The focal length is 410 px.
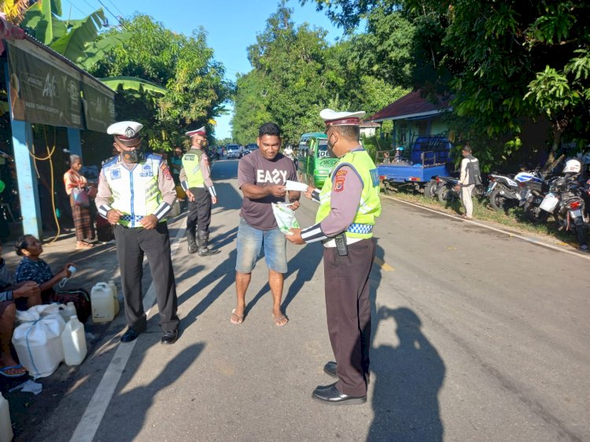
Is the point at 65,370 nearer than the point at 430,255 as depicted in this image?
Yes

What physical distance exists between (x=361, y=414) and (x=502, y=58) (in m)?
7.37

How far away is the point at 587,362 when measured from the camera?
3.61 metres

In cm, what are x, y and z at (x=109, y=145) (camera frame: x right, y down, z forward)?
(-642, -260, 1435)

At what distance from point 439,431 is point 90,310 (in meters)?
3.65

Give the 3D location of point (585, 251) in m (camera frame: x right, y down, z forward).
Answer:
(5.19, 0.54, 7.39)

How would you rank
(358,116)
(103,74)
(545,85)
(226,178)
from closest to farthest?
1. (358,116)
2. (545,85)
3. (103,74)
4. (226,178)

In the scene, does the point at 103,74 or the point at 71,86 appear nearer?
the point at 71,86

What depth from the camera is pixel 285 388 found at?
3.19 meters

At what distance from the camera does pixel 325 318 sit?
4.48m

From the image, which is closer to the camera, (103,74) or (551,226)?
(551,226)

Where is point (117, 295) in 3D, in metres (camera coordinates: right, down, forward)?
(-2.19, 0.92, 5.12)

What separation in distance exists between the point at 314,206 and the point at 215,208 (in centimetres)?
306

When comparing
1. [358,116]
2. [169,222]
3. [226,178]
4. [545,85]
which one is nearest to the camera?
[358,116]

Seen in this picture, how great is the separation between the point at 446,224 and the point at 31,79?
8.84 m

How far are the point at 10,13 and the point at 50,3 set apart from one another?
213 cm

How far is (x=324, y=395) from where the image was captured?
3021 millimetres

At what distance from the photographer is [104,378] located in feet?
11.0

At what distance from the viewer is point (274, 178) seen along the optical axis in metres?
4.16

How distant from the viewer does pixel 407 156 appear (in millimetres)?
18500

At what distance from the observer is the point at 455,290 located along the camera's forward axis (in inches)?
212

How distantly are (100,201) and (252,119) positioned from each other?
44007 mm

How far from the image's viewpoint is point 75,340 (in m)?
3.51
